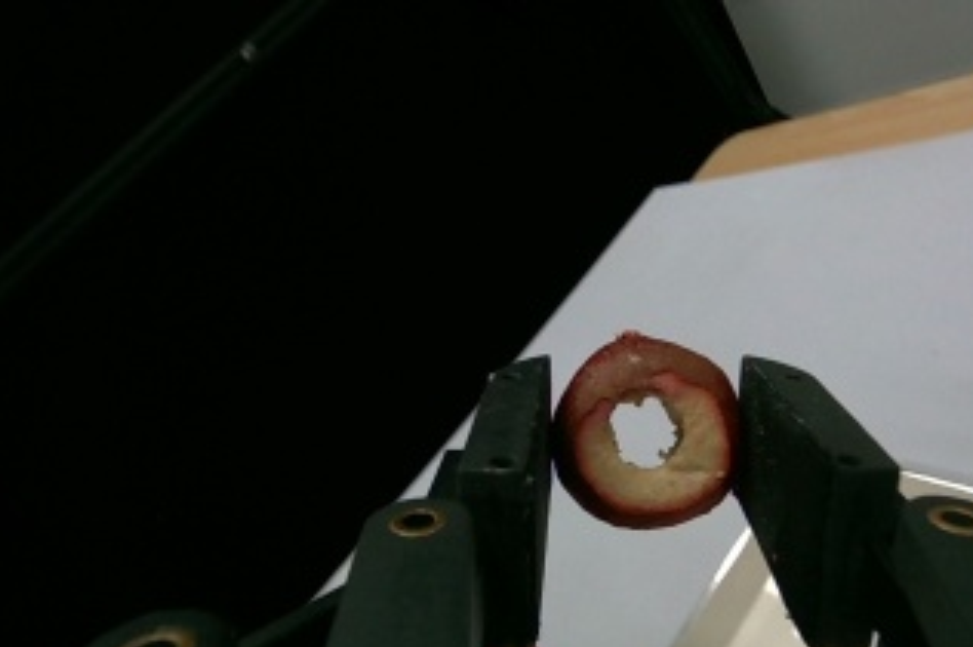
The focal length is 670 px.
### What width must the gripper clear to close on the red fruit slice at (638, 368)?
Roughly 2.2 centimetres.

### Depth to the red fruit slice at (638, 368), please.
8.1 centimetres.

